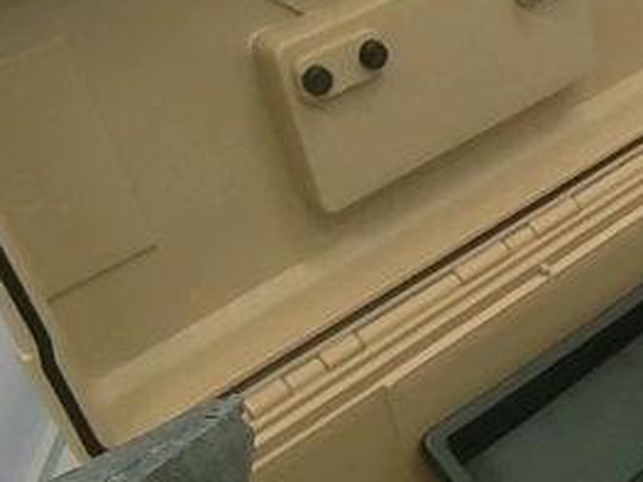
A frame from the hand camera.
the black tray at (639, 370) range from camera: 569 millimetres
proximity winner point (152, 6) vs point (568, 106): point (152, 6)
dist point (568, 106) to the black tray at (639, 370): 153 millimetres
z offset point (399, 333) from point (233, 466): 349 millimetres
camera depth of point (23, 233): 432 millimetres
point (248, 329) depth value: 495 millimetres
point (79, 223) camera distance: 447 millimetres
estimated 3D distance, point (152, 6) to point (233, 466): 313 millimetres
